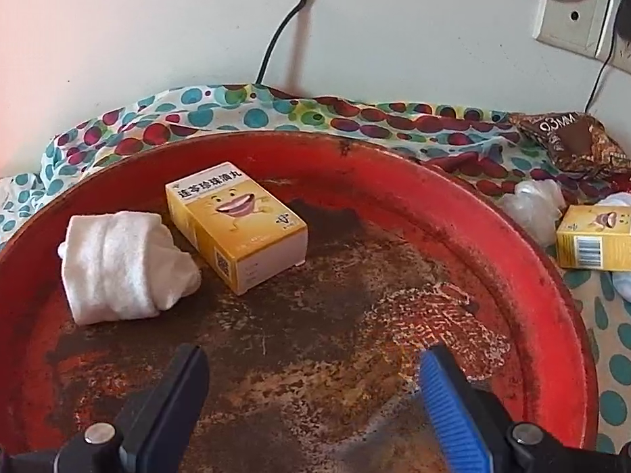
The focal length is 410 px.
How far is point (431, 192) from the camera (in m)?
0.28
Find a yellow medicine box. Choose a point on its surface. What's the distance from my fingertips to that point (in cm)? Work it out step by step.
Where the fingertips would meet: at (312, 343), depth ≈ 13.1 cm
Yellow medicine box: at (239, 225), depth ≈ 23.2 cm
Forward = object depth - fingertip depth = 23.2 - 13.1 = 10.1 cm
Right of the fingertips ≈ -4.1 cm
Down from the fingertips ≈ -4.0 cm
Total distance = √(forward² + right² + down²) = √(10.1² + (-4.1)² + (-4.0)²) = 11.6 cm
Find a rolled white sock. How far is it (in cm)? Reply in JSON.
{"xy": [122, 264], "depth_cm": 18.6}
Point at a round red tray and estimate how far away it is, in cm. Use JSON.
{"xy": [556, 287], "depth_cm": 19.9}
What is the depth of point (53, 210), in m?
0.22
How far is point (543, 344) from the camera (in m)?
0.20
